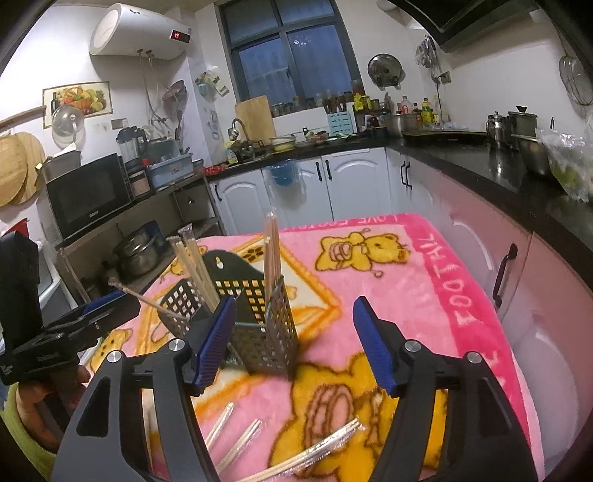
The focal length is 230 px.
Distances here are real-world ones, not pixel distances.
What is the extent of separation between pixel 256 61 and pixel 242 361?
2.395 metres

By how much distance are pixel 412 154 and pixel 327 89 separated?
1.392 meters

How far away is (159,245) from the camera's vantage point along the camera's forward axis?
4.045 ft

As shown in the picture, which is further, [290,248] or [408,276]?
[290,248]

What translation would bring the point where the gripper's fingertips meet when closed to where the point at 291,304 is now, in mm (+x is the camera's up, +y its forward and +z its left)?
(-74, 272, 7)

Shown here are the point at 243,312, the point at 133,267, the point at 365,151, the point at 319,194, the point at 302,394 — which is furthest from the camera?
the point at 319,194

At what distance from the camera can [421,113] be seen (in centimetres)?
123.6

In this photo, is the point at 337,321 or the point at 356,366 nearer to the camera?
the point at 356,366

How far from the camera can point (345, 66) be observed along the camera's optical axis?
1.516 meters

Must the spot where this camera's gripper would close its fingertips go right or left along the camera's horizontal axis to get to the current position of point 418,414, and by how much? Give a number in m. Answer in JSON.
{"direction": "right", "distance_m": 0.035}

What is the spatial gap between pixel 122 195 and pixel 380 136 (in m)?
1.555

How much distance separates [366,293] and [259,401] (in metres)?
0.248

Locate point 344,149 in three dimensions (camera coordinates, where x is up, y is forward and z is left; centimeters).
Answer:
(57.9, 130.0, -30.9)

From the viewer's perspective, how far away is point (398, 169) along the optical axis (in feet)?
3.506

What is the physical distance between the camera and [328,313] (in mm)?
361

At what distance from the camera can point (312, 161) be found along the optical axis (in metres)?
1.376

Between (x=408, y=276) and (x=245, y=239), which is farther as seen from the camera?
(x=245, y=239)

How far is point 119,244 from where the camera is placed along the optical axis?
3.245 ft

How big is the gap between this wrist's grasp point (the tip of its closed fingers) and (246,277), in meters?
0.174

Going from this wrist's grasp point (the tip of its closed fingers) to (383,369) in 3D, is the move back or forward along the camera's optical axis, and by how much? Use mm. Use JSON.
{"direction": "back", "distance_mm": 56}

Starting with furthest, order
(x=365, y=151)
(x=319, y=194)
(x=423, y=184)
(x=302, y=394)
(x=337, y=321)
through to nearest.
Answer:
(x=319, y=194)
(x=365, y=151)
(x=423, y=184)
(x=337, y=321)
(x=302, y=394)

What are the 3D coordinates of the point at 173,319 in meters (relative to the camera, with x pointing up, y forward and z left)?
(-0.103, 0.267, 0.164)

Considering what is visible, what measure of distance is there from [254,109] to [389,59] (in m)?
1.253

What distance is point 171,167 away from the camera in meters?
1.268

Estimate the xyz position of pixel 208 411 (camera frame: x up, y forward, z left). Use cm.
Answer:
(-22.6, 22.8, 11.5)

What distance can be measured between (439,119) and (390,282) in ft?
4.662

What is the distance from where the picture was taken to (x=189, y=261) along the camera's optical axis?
28.1 centimetres
